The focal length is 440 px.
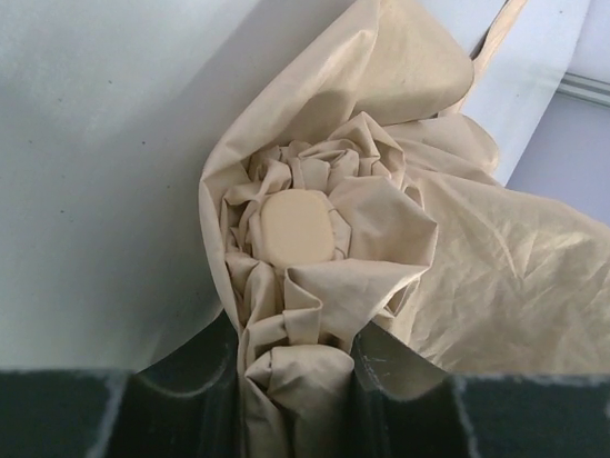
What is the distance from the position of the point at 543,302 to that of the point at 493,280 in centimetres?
2.4

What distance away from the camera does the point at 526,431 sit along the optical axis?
31 millimetres

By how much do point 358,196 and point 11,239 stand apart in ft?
0.251

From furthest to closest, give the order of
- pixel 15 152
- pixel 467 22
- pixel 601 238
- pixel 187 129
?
1. pixel 467 22
2. pixel 601 238
3. pixel 187 129
4. pixel 15 152

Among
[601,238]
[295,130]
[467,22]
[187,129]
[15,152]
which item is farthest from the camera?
[467,22]

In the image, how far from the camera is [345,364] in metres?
0.088

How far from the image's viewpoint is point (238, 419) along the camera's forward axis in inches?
3.19

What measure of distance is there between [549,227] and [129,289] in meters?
0.152

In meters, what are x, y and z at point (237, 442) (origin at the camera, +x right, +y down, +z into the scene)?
(-0.013, 0.040, 0.080)

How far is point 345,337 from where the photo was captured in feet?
0.316

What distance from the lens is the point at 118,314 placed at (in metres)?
0.108

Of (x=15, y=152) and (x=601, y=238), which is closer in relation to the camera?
(x=15, y=152)

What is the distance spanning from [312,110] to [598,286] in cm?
13.4

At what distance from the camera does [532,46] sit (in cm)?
37.9

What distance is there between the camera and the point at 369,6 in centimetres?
12.2

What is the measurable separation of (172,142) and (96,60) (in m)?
0.025

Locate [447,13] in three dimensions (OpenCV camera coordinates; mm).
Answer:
(64, -97, 197)

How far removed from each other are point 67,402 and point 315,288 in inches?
2.75

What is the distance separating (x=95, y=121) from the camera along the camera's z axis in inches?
3.17

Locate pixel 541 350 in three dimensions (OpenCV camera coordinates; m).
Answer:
(0.096, 0.049, 0.173)

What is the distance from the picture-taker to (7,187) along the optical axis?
72mm

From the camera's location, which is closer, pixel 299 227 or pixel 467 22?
pixel 299 227

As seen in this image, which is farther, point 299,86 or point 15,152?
point 299,86
